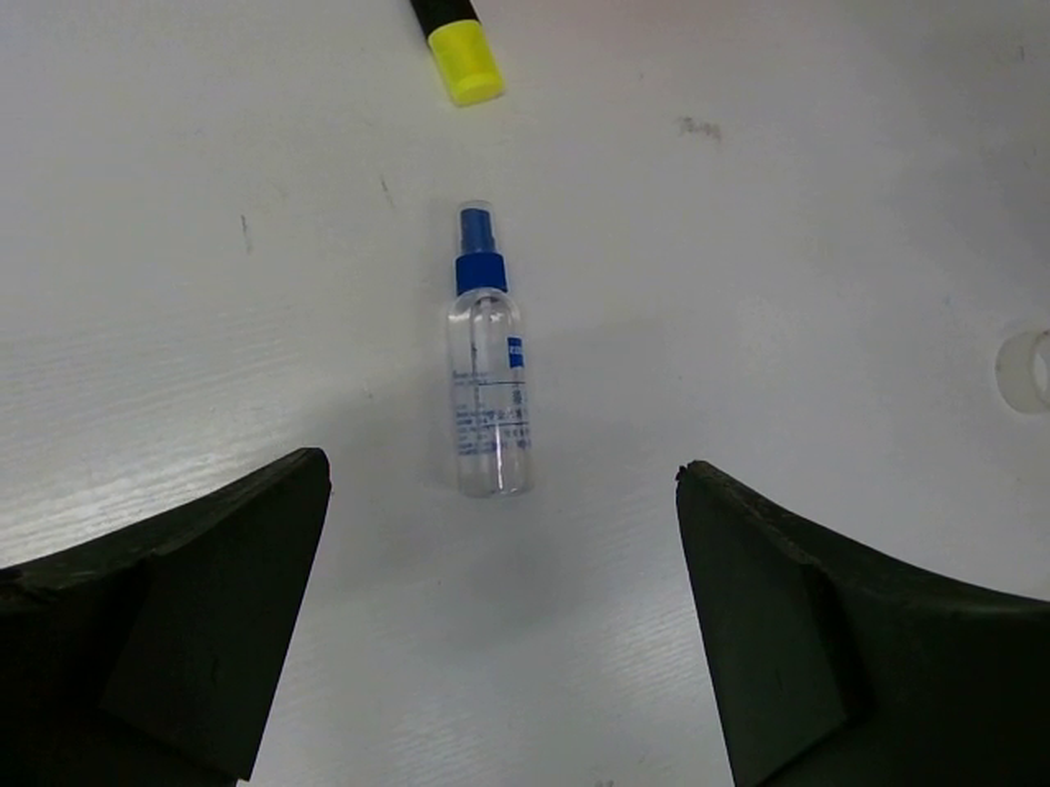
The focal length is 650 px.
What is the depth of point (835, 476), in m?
0.353
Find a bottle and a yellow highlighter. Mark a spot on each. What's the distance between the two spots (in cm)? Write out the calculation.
Bottle: pixel (486, 353), depth ≈ 27.7 cm
Yellow highlighter: pixel (450, 23), depth ≈ 29.6 cm
Gap across the image ≈ 15.6 cm
Depth gap = 29.6 - 27.7 = 1.9 cm
Straight-line distance = √(gap across the image² + depth gap²) = √(15.6² + 1.9²) = 15.7 cm
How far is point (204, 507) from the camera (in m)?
0.106
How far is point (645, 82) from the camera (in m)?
0.341
